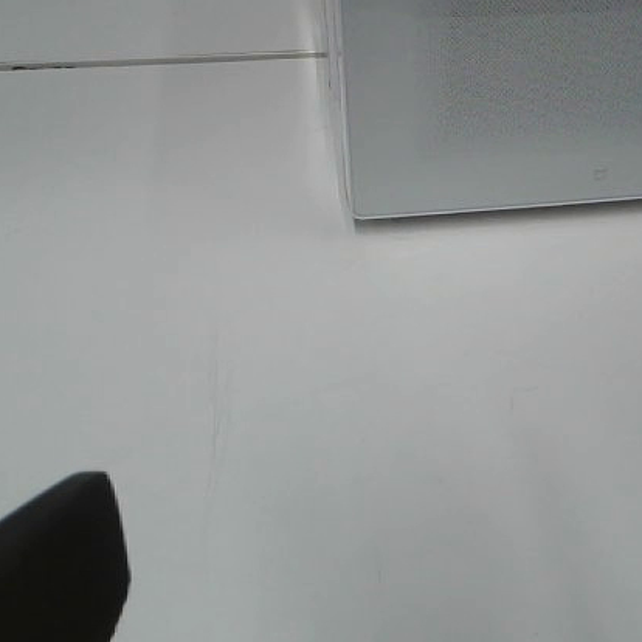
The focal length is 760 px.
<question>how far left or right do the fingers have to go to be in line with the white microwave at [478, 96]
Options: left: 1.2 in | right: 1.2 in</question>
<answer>right: 1.2 in</answer>
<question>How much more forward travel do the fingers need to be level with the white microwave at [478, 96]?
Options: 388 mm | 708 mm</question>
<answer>388 mm</answer>
